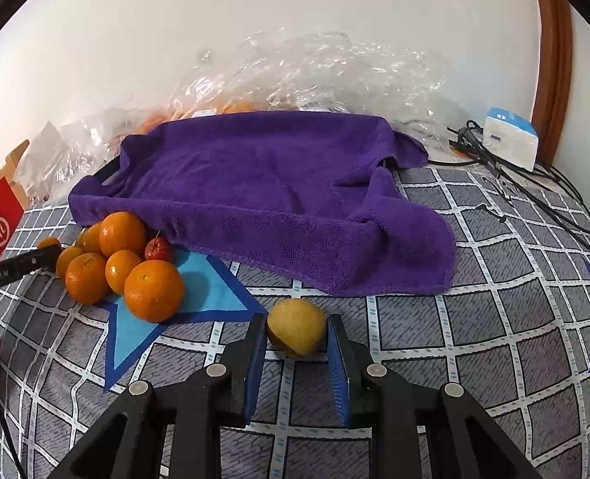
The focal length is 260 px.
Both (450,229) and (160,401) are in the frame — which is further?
(450,229)

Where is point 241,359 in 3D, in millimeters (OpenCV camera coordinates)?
(-18, 40, 79)

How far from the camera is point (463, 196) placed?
194 millimetres

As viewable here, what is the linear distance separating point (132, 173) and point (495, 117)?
486 millimetres

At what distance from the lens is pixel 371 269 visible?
13.5cm

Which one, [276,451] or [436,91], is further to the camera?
[436,91]

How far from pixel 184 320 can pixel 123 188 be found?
207mm

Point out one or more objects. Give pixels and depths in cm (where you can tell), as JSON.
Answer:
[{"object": "purple towel", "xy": [274, 192], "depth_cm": 21.2}, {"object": "checked cloth", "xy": [480, 327], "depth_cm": 11.2}, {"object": "yellow fruit", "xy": [297, 327], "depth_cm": 10.2}, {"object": "clear plastic bags", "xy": [312, 75]}, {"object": "small red fruit", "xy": [159, 249], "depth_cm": 16.1}]

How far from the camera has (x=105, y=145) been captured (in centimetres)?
32.1

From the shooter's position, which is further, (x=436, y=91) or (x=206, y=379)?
(x=436, y=91)

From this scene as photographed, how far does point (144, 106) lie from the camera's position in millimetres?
450

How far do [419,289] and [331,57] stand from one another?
36.6 cm

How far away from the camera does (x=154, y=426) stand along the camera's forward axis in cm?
5.0

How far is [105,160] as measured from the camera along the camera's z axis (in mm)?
315

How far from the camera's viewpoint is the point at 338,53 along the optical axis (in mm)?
323

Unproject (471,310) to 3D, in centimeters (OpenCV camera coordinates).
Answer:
(10.3, 4.0, 12.1)

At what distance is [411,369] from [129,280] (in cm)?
16.2

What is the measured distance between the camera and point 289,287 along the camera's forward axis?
0.150 metres
